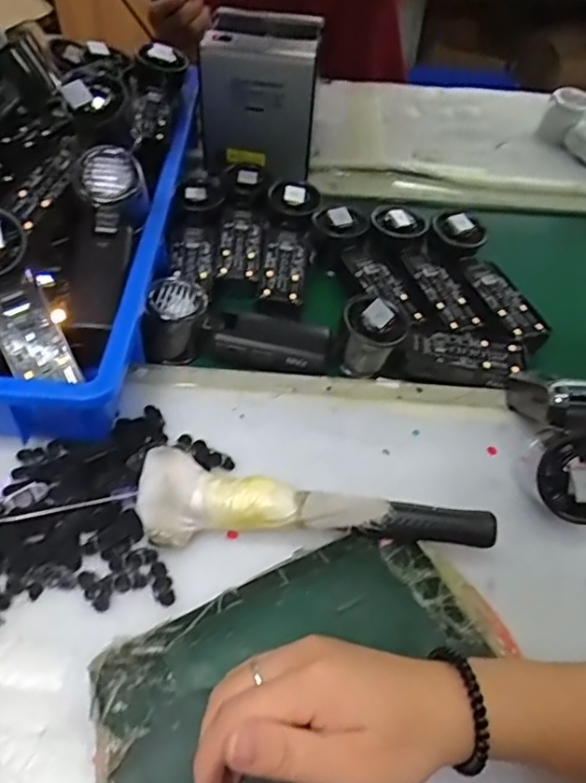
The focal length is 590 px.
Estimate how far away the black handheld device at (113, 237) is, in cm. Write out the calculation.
Endpoints: (113, 144), (105, 330)
True size ≈ 14.9 cm
Apparent size = √((113 − 105)² + (330 − 144)²) = 186 px
Distance = focal length × true size / apparent size = 590 × 14.9 / 186 = 47.3 cm
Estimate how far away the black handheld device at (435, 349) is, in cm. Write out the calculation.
Endpoints: (343, 337), (523, 352)
True size ≈ 15.2 cm
Apparent size = √((523 − 343)² + (352 − 337)²) = 181 px
Distance = focal length × true size / apparent size = 590 × 15.2 / 181 = 49.5 cm
